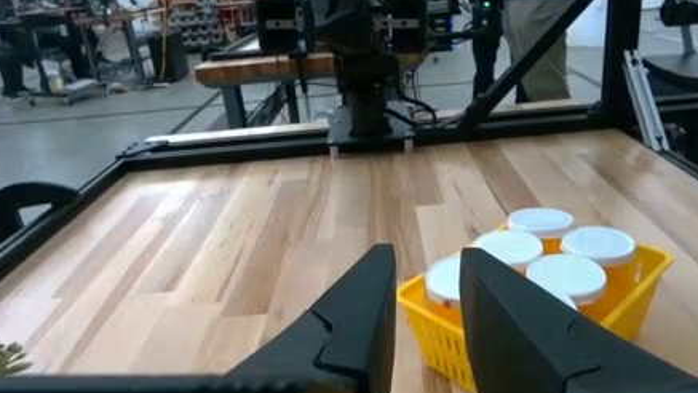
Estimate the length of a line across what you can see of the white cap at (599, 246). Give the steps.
Physical span ~ 4.5 cm
Edges: (561, 246), (634, 246)
Span in the image = 634 - 561 = 73 px
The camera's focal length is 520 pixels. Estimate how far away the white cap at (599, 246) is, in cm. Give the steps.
Depth = focal length * physical span / span in the image = 520 * 4.5 / 73 = 32.1 cm
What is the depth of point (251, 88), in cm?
204.3
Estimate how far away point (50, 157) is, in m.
3.341
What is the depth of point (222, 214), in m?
0.590
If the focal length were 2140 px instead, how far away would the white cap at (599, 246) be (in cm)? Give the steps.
Depth = focal length * physical span / span in the image = 2140 * 4.5 / 73 = 131.9 cm
